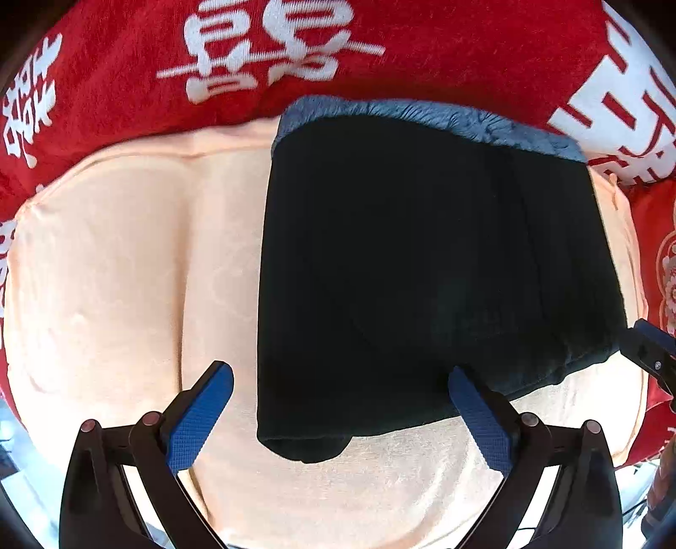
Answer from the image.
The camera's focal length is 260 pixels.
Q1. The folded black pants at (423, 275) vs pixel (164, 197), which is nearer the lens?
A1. the folded black pants at (423, 275)

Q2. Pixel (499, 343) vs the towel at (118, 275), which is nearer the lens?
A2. pixel (499, 343)

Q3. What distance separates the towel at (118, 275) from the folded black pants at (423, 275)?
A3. about 24.6 cm

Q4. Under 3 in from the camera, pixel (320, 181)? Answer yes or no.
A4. no

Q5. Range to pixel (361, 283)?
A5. about 12.3 cm

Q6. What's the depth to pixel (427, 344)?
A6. about 12.0 cm

